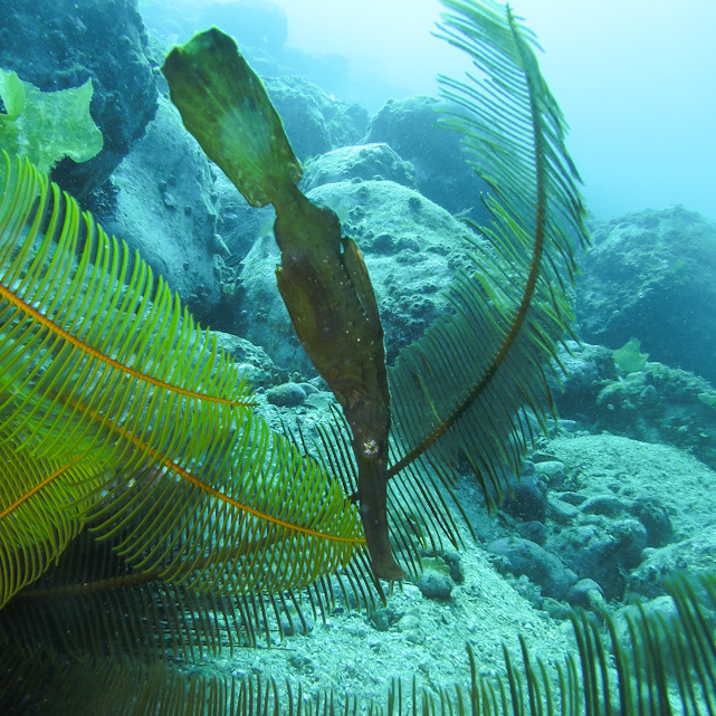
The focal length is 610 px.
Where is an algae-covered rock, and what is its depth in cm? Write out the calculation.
Location: (391, 263)
Edge pixels: (244, 318), (462, 225)
Size in the image = √((462 − 244)² + (318 − 225)²) = 237 px
Real size ≈ 37.2 cm
Distance from the camera = focal length × real size / size in the image = 610 × 37.2 / 237 = 95.7 cm
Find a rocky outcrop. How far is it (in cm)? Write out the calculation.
Location: (171, 210)
Edge pixels: (160, 96), (202, 322)
Size in the image = √((202 − 160)² + (322 − 96)²) = 230 px
Real size ≈ 39.7 cm
Distance from the camera = focal length × real size / size in the image = 610 × 39.7 / 230 = 105.3 cm
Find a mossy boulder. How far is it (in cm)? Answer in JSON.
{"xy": [661, 290], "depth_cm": 168.3}
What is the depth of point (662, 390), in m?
1.25
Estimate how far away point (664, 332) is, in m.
1.69
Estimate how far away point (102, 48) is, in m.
0.91
